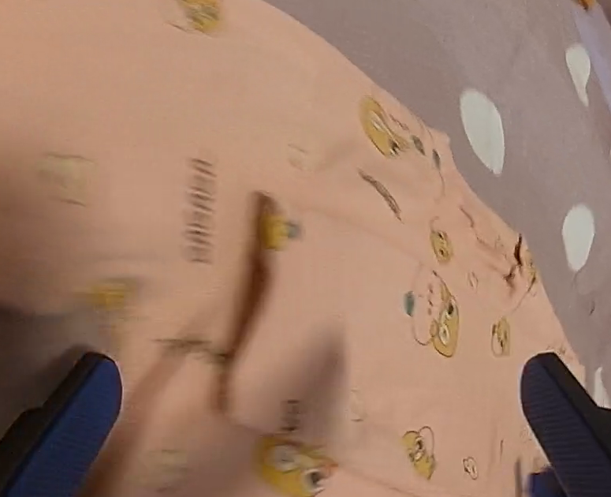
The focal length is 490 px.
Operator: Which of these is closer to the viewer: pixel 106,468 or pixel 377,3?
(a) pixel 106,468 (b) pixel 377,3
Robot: a
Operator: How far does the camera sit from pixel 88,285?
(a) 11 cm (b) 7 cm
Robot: a
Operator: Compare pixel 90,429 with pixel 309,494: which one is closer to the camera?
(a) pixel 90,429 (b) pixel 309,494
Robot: a
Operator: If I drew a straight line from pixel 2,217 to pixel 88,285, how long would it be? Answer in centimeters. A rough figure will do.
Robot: 3 cm
